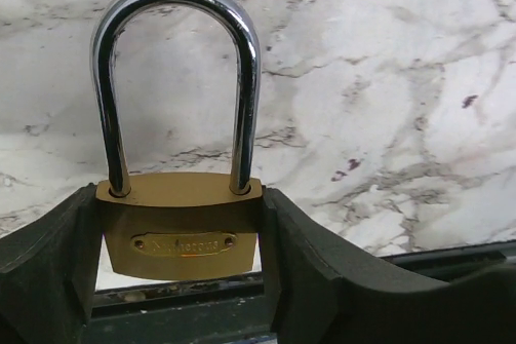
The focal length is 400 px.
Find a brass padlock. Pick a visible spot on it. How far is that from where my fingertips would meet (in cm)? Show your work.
Where the fingertips would meet: pixel (181, 196), depth ≈ 14.9 cm
Brass padlock: pixel (181, 225), depth ≈ 13.8 cm
Forward = object depth - fingertip depth = 13.8 - 14.9 = -1.1 cm
Right of the fingertips ≈ 0.0 cm
Down from the fingertips ≈ 0.8 cm
Total distance = √(forward² + right² + down²) = √((-1.1)² + 0.0² + 0.8²) = 1.4 cm
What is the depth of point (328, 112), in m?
0.212
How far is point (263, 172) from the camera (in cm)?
22.3
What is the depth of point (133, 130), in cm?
18.3
